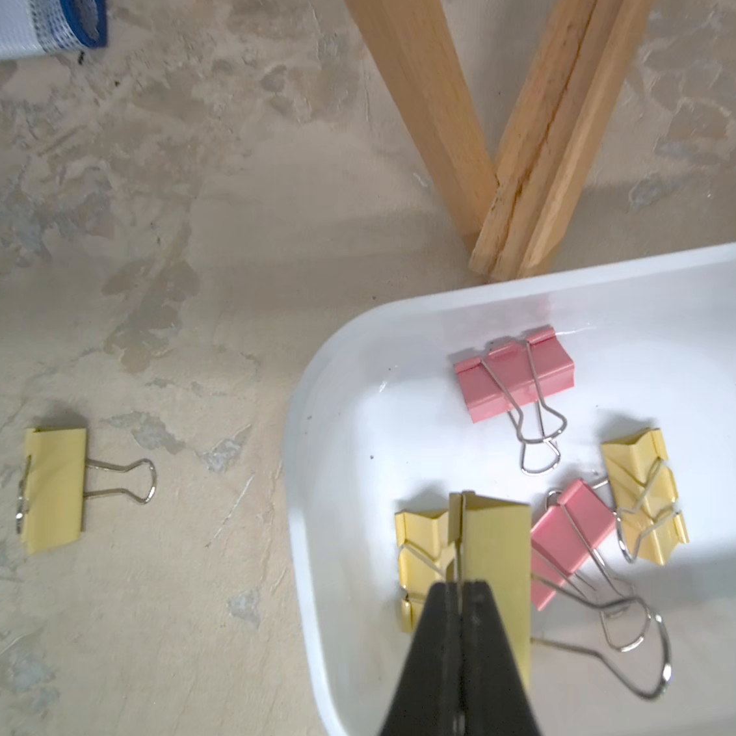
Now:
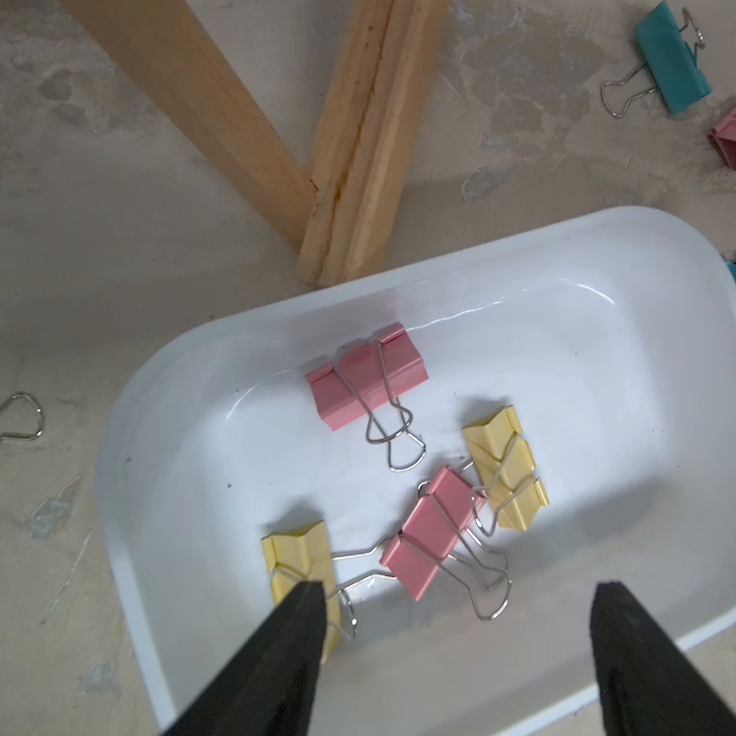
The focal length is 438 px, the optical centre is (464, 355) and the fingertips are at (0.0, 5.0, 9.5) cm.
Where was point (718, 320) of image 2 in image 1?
out of view
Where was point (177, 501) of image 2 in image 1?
[334, 464]
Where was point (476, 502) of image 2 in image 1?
[614, 523]
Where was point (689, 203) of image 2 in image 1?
out of view
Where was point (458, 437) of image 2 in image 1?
[595, 452]
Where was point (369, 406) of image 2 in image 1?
[511, 405]
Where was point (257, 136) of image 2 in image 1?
[465, 128]
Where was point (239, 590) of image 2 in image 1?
[369, 557]
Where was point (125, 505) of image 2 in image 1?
[302, 462]
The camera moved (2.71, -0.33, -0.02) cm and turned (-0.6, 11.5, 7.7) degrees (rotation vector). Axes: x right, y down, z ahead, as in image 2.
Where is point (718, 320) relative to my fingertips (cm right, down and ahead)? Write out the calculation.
Match in image 1: out of view, so can't triangulate
Estimated depth ≈ 18.6 cm
Right of the camera = (x - centre x) · depth / focal length = (718 - 464) · 18.6 / 438 = 10.8 cm
Down from the camera = (y - centre y) · depth / focal length = (320 - 355) · 18.6 / 438 = -1.5 cm
Offset = (right, down, depth) - fingertips = (10.8, -1.5, 18.6) - (0.0, 5.0, 9.5) = (10.8, -6.5, 9.1) cm
Would closing now pinch that exact spot? no
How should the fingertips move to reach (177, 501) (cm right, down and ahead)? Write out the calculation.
Match in image 1: (334, 464)
Lens distortion: small
With the camera's turn undone = (334, 464) rotated by (0.6, -11.5, -7.7) degrees = (249, 492)
Disparity in x = 249 - 177 = 72 px
Pixels from centre = 249 - 464 = -215 px
Depth = (focal length · move right - pixels from centre · move ahead) / disparity = (438 · 2.71 - (-215) · (-0.02)) / 72 = (1186.98 - 4.3) / 72 = 1182.68 / 72 = 16.4 cm
Right of the camera ≈ -10.7 cm
Down from the camera ≈ 5.2 cm
Offset = (right, down, depth) - fingertips = (-10.7, 5.2, 16.4) - (0.0, 5.0, 9.5) = (-10.7, 0.2, 6.9) cm
Would closing now pinch that exact spot? no
